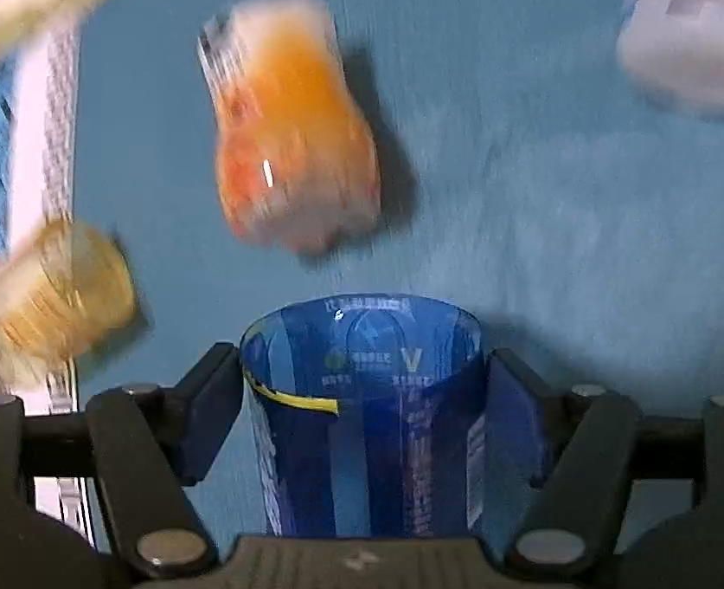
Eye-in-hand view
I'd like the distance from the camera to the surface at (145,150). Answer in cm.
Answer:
Approx. 31.3 cm.
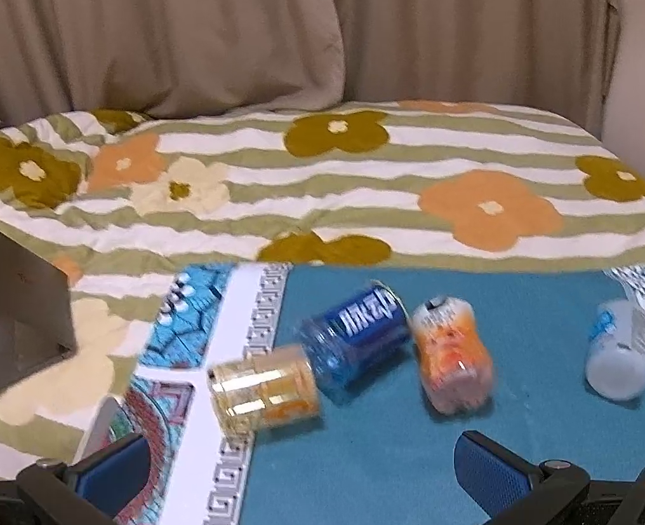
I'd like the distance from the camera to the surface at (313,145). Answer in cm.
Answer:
Approx. 114.0 cm.
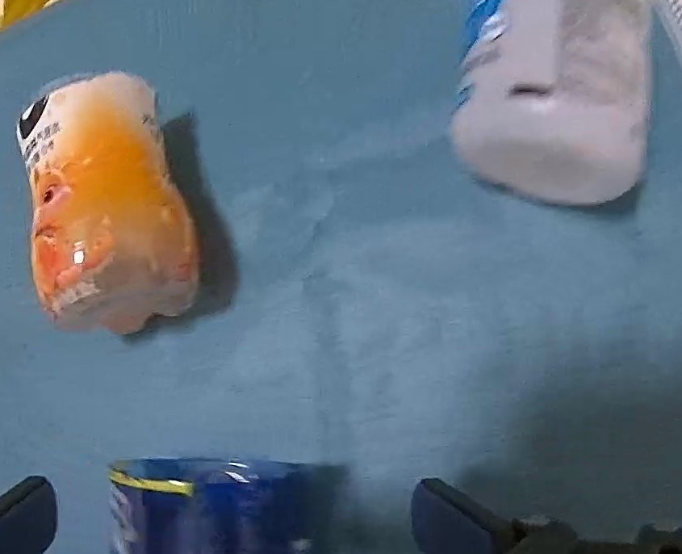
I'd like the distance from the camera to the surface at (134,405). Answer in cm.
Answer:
Approx. 22.4 cm.
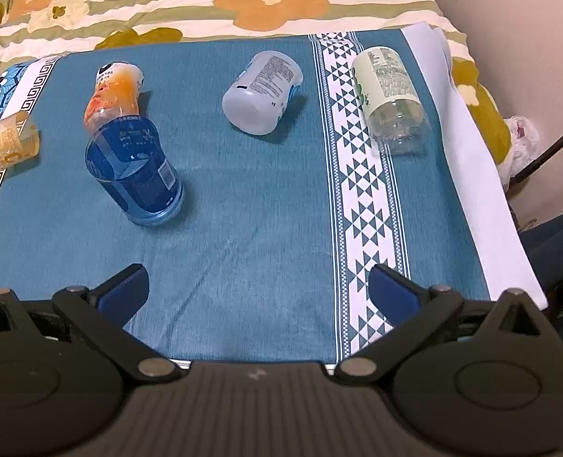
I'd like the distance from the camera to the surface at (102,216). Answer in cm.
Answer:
Approx. 30.8 cm.
